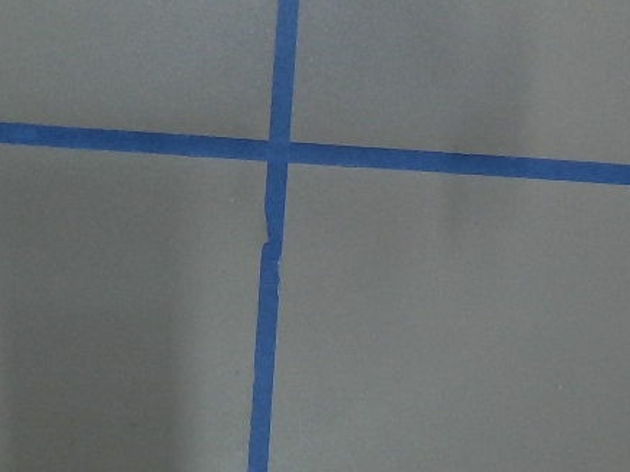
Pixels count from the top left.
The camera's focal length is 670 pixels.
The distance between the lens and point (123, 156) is 12.8 inches.
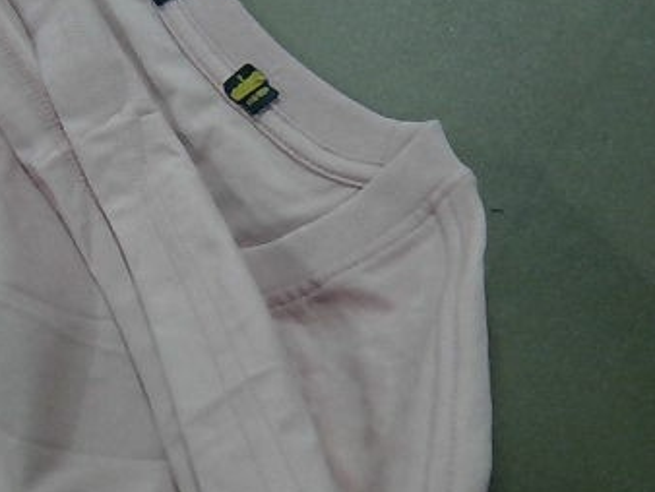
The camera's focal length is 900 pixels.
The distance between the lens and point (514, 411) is 9.8 inches.
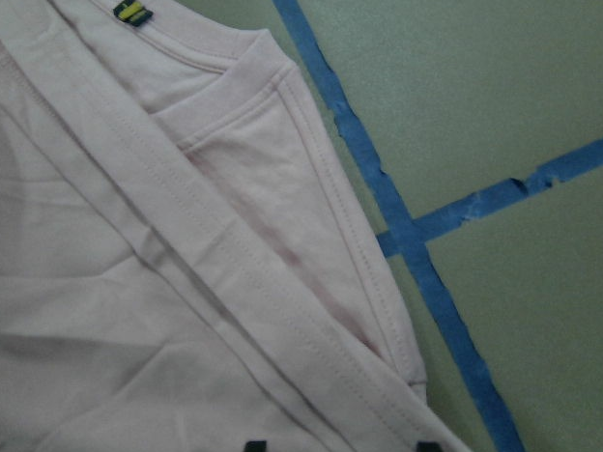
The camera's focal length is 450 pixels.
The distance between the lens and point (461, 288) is 6.5 inches.
